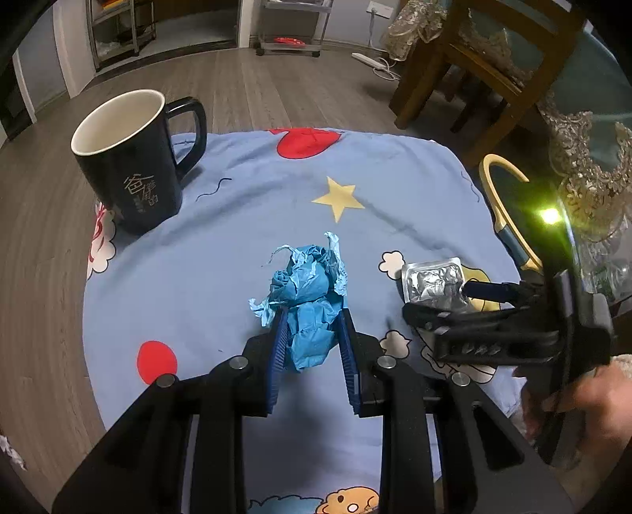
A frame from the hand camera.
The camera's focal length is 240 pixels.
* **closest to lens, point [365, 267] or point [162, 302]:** Point [162, 302].
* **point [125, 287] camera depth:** 17 centimeters.
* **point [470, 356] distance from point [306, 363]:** 10 centimeters.
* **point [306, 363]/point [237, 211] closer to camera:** Point [306, 363].
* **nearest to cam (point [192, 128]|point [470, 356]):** Point [470, 356].
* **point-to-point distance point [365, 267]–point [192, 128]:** 68 centimeters.
